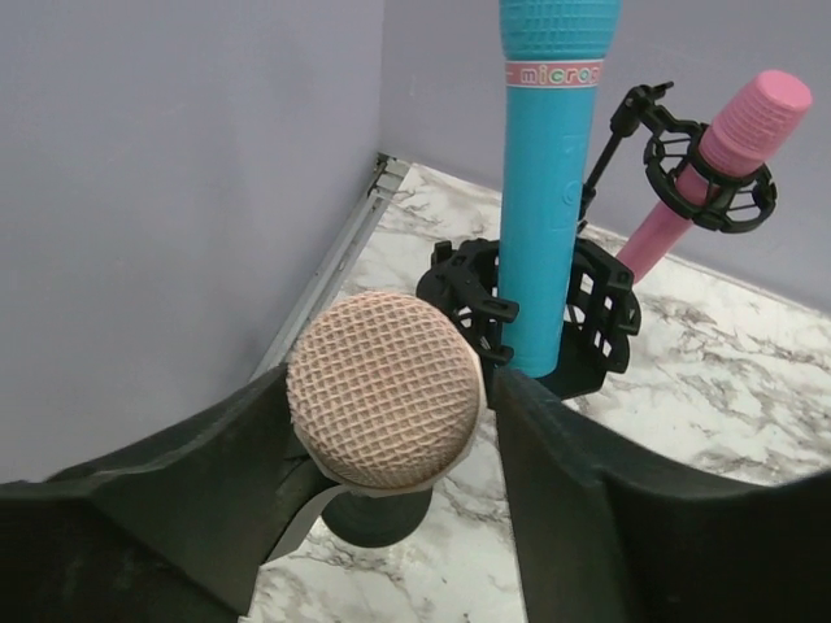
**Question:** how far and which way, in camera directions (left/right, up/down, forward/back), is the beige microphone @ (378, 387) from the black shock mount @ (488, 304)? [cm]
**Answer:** Left 3.9 cm; down 2.3 cm; back 7.9 cm

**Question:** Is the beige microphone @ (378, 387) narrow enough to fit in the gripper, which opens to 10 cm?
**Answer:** Yes

